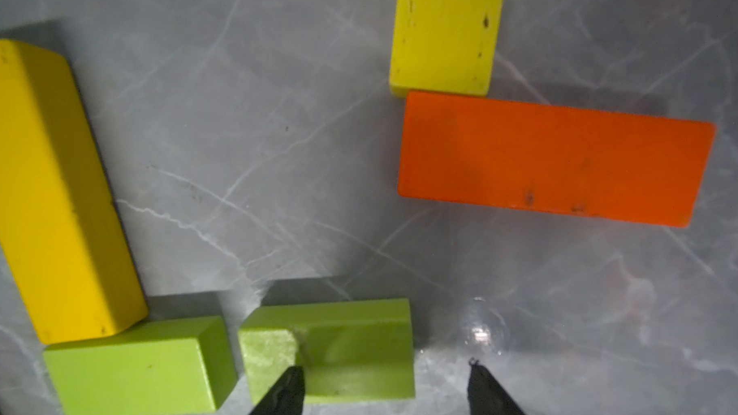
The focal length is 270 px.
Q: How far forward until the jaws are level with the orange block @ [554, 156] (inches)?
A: 0.8 in.
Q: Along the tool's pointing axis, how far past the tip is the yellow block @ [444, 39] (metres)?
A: 0.031 m.
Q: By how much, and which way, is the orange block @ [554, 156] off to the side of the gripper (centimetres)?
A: 5.3 cm to the right.
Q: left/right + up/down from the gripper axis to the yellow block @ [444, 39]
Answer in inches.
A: 0.8 in to the right / 3.9 in up.
